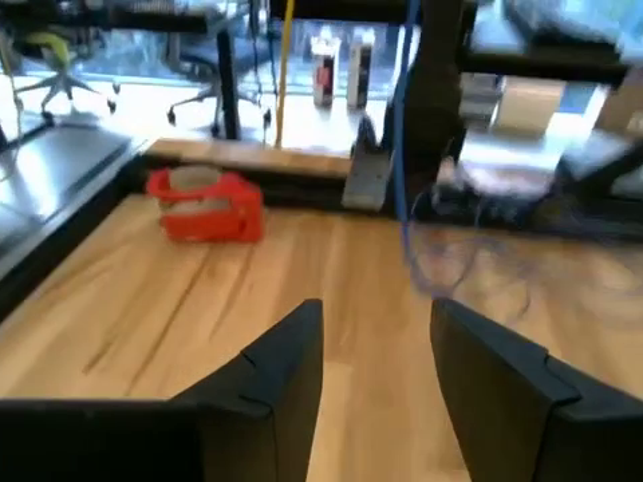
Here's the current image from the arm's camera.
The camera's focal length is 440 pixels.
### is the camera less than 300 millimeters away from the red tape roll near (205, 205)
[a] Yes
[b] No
[b]

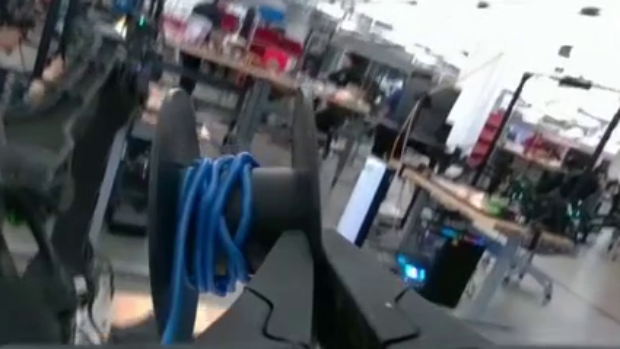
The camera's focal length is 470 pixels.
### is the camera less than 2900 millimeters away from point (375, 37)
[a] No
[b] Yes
[a]

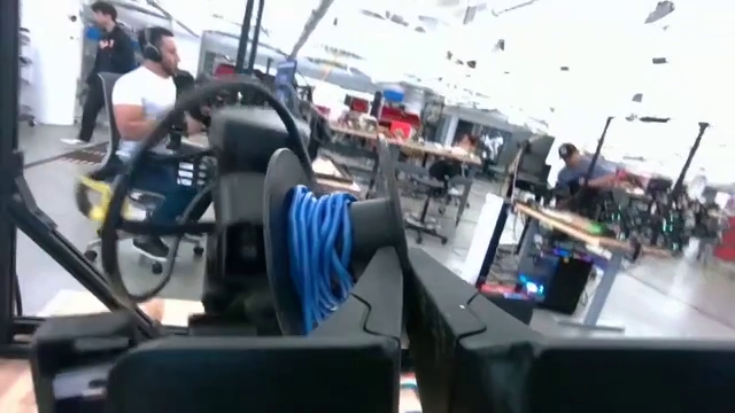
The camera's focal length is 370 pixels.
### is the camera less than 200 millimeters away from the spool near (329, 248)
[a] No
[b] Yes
[b]

